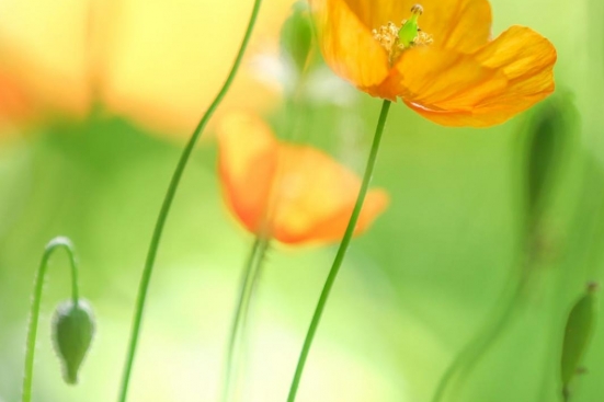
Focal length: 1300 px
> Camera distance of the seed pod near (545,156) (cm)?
26.3 centimetres.
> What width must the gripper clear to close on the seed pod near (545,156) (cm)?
0.8 centimetres.
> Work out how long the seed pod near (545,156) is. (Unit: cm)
3.0 centimetres.
